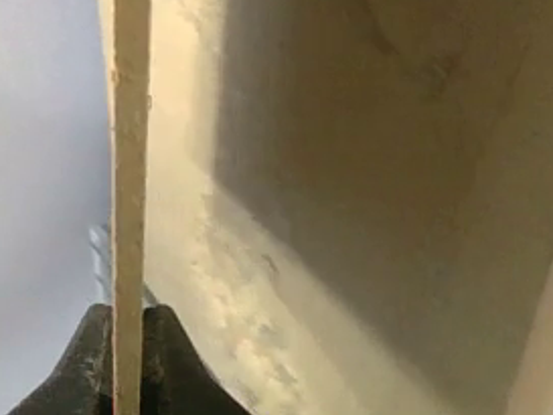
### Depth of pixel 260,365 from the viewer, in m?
0.47 meters

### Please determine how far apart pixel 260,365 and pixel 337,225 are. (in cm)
14 centimeters

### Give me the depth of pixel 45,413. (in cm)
9 centimeters

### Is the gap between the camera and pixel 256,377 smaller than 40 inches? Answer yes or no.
yes

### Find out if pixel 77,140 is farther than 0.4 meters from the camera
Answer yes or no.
yes

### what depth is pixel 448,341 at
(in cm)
31 centimeters

